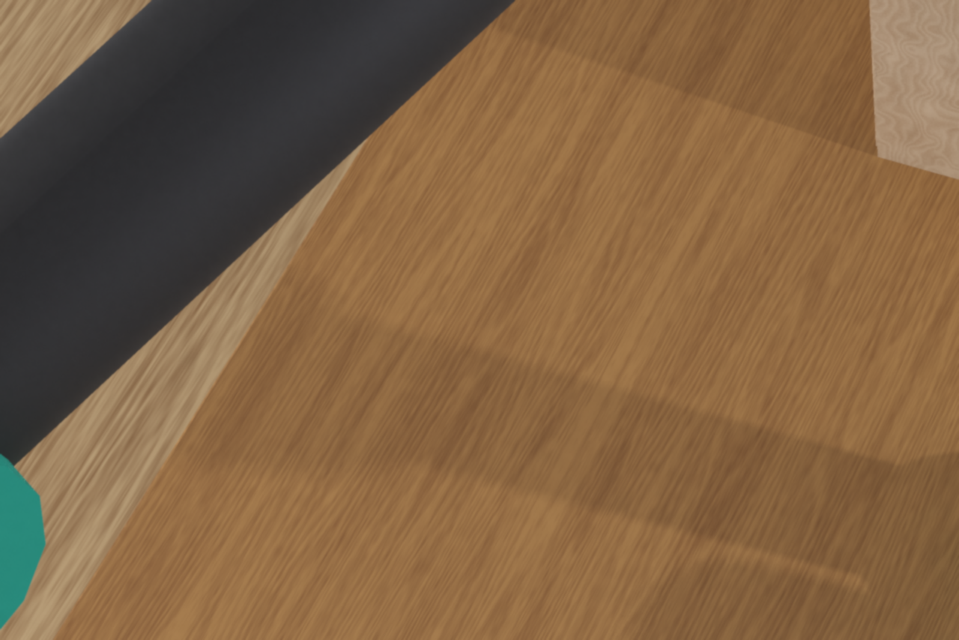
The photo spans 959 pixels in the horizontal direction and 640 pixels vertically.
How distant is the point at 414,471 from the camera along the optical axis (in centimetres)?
127.5

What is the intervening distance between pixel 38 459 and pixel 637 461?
3.416 ft

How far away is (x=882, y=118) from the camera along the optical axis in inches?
51.86

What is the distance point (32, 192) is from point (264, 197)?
0.166ft

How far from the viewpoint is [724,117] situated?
137.3 centimetres

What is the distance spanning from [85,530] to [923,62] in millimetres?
1071

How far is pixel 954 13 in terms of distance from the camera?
1231 millimetres

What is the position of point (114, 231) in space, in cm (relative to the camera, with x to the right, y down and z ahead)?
(-7.8, -1.9, 57.8)

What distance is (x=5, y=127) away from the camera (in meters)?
2.43

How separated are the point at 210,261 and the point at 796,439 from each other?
695 mm

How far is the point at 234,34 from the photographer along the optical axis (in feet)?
1.91

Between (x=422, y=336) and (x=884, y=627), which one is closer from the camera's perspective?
(x=884, y=627)

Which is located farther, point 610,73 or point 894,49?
point 610,73

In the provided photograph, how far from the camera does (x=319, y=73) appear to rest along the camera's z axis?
58.5 centimetres

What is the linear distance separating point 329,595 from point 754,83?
355mm

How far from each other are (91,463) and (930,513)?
3.627 ft

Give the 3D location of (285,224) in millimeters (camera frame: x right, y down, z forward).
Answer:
(-166, -82, 2311)

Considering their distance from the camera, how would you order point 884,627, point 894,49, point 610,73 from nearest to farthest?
point 884,627 → point 894,49 → point 610,73

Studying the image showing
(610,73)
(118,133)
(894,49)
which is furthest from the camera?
(610,73)

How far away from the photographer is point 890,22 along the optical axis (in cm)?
125.8

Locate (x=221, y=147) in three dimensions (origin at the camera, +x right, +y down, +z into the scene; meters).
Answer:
(-0.056, -0.037, 0.582)

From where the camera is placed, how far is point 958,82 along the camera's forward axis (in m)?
1.27

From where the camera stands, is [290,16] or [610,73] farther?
[610,73]
